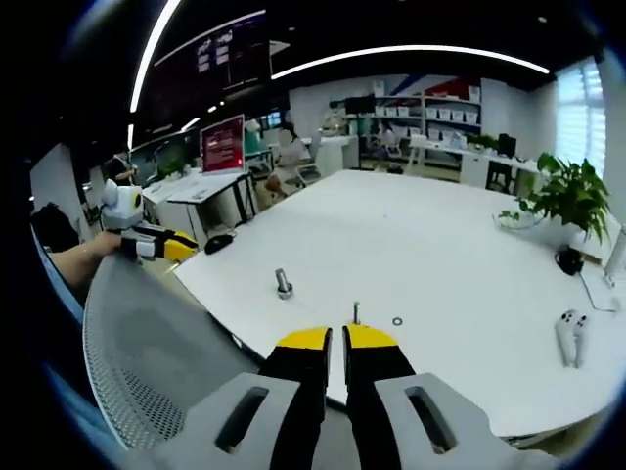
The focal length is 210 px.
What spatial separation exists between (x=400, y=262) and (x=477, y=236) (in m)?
0.326

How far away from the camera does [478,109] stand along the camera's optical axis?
128.98 inches

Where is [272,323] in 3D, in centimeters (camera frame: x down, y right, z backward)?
(17.7, -10.6, -38.0)

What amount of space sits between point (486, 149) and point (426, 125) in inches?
96.74

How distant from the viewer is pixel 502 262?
427 millimetres

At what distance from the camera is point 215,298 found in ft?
1.470

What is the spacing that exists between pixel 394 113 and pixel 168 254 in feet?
18.766

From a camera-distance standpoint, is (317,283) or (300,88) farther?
(300,88)

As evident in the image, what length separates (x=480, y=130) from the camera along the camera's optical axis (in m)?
3.497

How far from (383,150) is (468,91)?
293.9 centimetres

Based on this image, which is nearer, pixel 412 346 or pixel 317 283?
pixel 412 346

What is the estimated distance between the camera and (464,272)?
431 millimetres

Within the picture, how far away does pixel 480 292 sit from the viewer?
36.7 cm

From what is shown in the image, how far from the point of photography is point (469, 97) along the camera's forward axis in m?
3.269

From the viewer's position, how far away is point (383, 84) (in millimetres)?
4330

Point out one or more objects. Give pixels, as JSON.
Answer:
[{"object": "white controller", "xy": [570, 335]}]

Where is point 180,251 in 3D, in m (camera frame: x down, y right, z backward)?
(0.025, -0.227, -0.268)

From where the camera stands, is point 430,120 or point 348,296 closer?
point 348,296
